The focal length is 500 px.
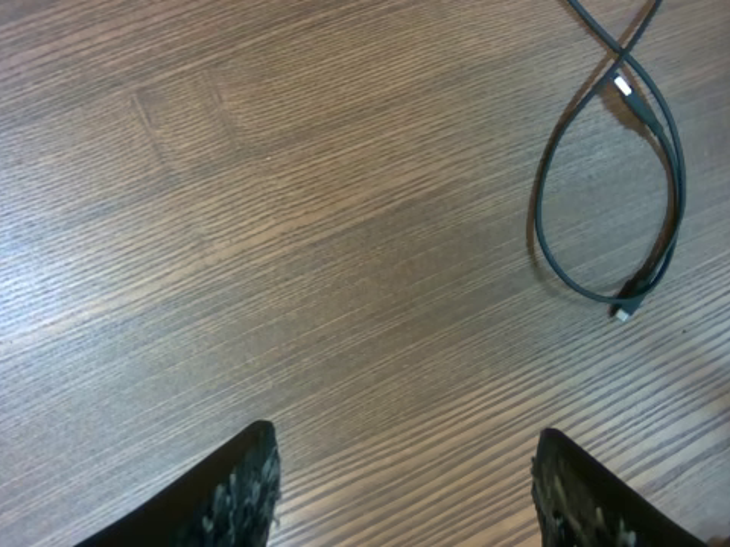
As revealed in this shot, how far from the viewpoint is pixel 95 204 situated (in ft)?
0.85

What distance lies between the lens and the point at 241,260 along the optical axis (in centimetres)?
27.4

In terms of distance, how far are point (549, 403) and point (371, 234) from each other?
16.4 centimetres

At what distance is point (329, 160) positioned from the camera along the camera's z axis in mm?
276

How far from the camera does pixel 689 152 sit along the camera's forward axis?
0.32 meters

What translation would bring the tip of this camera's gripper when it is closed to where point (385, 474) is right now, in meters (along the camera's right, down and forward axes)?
(0.004, 0.090, 0.208)

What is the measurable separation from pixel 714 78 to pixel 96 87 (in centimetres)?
37.6

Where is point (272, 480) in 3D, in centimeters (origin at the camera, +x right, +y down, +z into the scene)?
(-1.7, 4.0, 9.6)

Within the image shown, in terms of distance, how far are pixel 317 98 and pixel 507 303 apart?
165 mm

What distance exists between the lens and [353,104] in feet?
0.90

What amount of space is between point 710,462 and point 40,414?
0.44 m

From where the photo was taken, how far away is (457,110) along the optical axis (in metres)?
0.28

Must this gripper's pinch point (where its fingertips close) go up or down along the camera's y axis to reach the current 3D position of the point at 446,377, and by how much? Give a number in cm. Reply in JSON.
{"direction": "down", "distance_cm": 3.1}

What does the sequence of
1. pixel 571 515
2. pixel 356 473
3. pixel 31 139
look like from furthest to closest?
pixel 356 473 > pixel 31 139 > pixel 571 515

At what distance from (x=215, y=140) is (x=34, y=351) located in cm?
13.9

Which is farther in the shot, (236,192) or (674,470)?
(674,470)

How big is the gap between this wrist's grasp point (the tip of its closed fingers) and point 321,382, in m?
0.20

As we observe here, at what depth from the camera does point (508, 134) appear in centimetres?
29.2

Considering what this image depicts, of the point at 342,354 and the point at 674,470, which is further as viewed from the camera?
the point at 674,470

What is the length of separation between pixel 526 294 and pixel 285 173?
164 millimetres

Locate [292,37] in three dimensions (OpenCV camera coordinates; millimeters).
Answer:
(-38, -126, 266)

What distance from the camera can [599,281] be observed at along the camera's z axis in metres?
0.31

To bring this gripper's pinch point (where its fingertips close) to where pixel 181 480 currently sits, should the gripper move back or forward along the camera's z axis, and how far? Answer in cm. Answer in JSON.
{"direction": "back", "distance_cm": 2.3}

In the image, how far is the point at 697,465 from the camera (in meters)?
0.35

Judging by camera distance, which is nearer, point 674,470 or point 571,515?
point 571,515

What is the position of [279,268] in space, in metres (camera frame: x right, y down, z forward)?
(-0.046, -0.003, 0.278)

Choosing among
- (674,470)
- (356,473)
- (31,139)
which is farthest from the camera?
(674,470)
